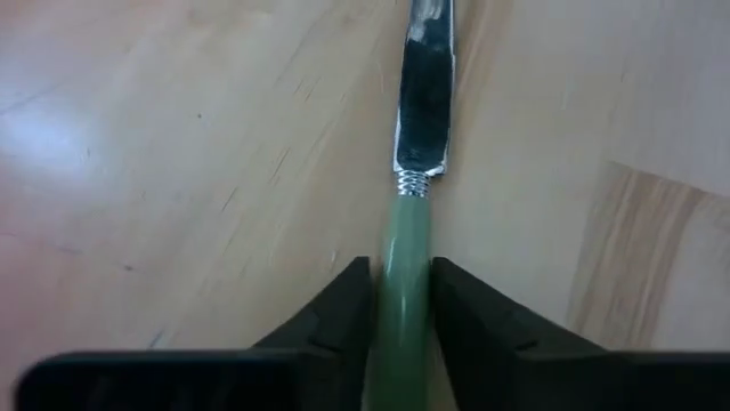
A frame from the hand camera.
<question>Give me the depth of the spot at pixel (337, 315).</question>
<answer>69 millimetres from the camera.</answer>
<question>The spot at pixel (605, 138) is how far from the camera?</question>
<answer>Its depth is about 111 millimetres.</answer>
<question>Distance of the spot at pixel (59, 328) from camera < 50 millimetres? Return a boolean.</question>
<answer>false</answer>
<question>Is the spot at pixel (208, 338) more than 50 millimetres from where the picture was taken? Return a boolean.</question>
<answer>true</answer>
